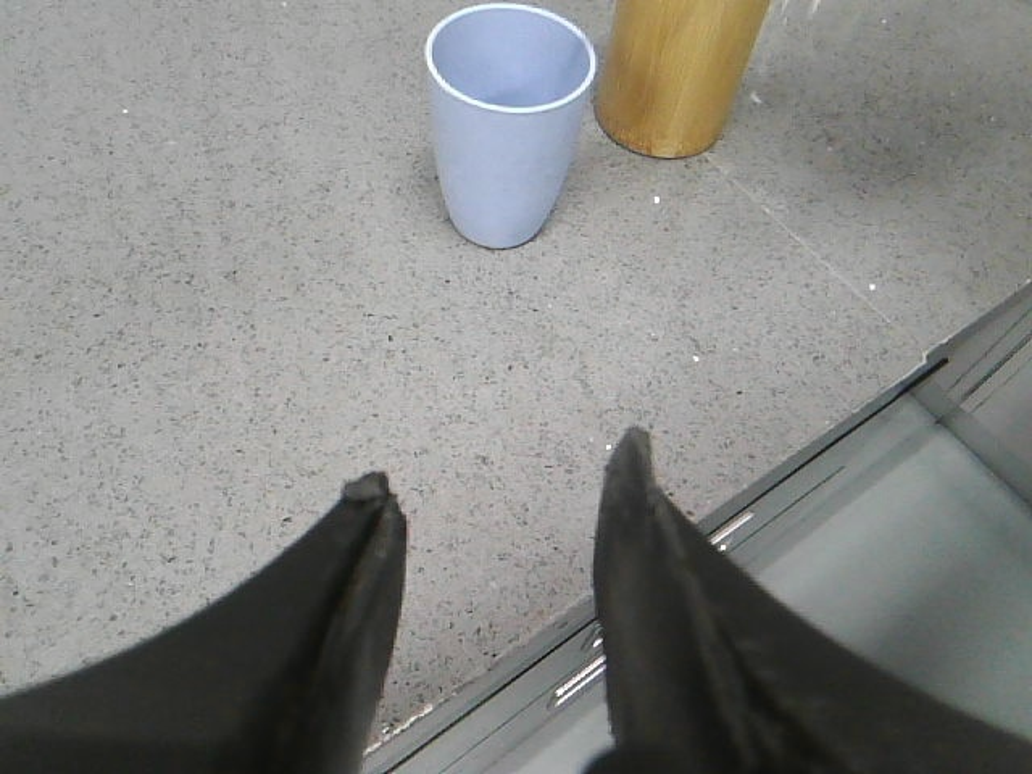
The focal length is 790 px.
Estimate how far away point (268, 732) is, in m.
0.064
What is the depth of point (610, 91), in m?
0.478
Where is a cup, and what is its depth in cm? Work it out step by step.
Location: (510, 65)
Endpoints: (432, 125), (579, 125)
Apparent span = 579 − 432 = 147 px
Actual span ≈ 6.8 cm
Distance from the camera = focal length × actual span / apparent span = 790 × 6.8 / 147 = 36.5 cm
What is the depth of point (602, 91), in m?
0.488
